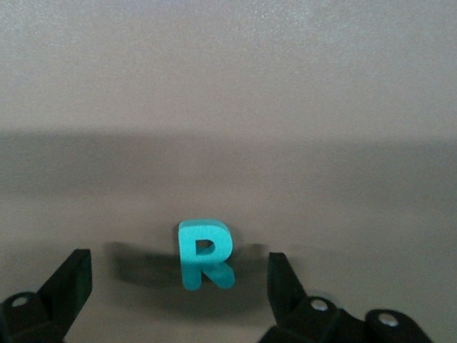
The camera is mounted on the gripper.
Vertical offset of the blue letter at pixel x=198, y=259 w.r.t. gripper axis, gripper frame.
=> up: 1.1 centimeters
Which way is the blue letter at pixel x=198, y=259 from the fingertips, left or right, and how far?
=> right: 1.0 centimeters
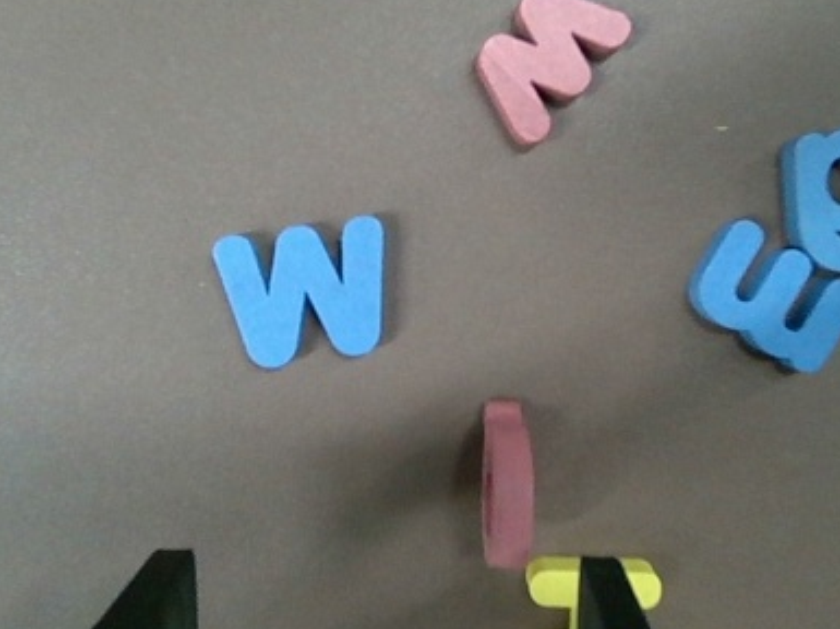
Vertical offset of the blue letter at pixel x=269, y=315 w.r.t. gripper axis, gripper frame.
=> up: 5.5 centimeters
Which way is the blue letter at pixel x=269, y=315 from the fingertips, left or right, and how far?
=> left: 2.8 centimeters
